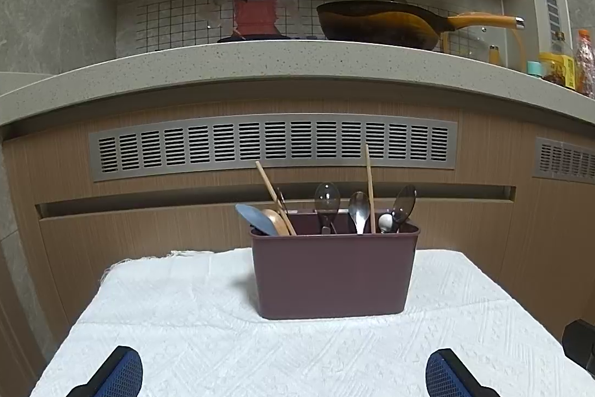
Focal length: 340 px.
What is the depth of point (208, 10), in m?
0.835
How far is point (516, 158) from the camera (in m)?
0.492
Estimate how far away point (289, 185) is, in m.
0.506
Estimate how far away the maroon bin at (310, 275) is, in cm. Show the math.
Actual span: about 17.8 cm
Opposite edges: (254, 266), (412, 263)
Span in pixels = sqrt((412 - 254)^2 + (266 - 263)^2) = 158 px
Depth = focal length * actual span / span in pixels = 340 * 17.8 / 158 = 38.3 cm
